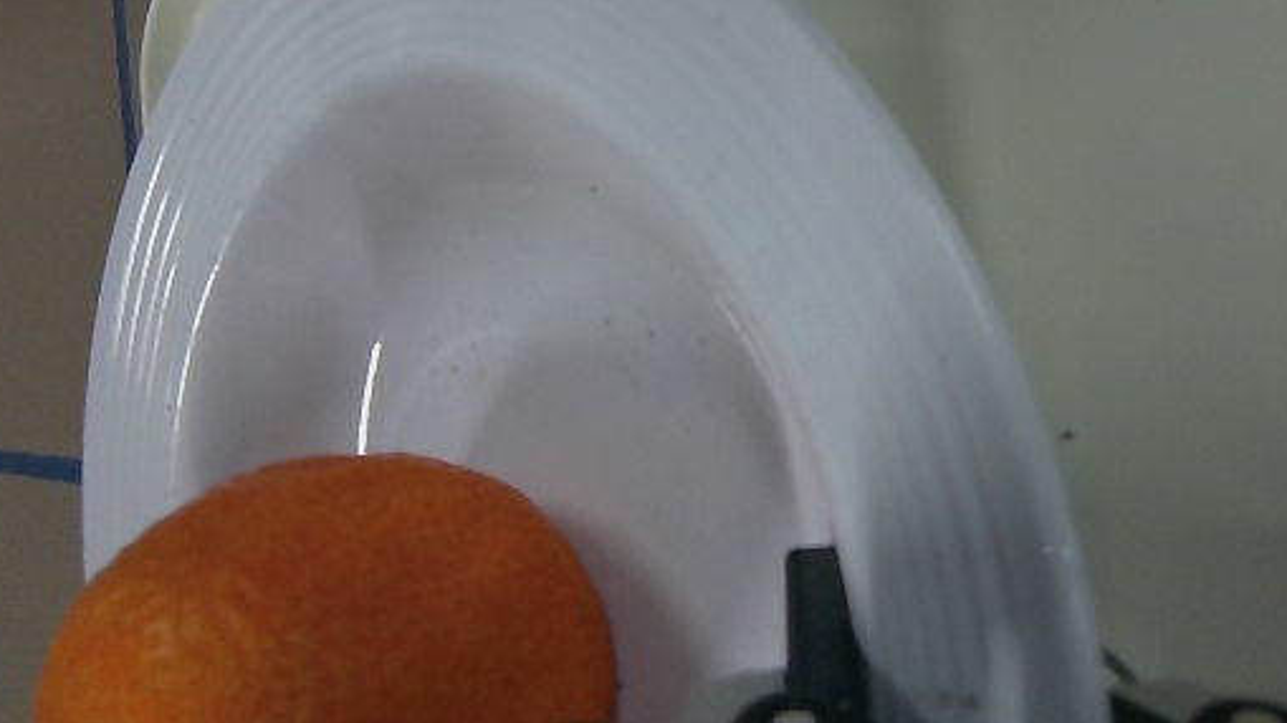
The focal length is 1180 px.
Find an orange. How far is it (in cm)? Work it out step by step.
Location: (342, 630)
Edge pixels: (59, 630), (608, 630)
Size in pixels = 608 − 59 = 549 px
Real size ≈ 7.5 cm
Depth = focal length × real size / size in pixels = 1180 × 7.5 / 549 = 16.1 cm
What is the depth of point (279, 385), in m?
0.224
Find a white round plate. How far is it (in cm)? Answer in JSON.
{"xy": [504, 188], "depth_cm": 19.1}
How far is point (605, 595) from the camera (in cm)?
18.9
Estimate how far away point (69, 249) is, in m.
0.407
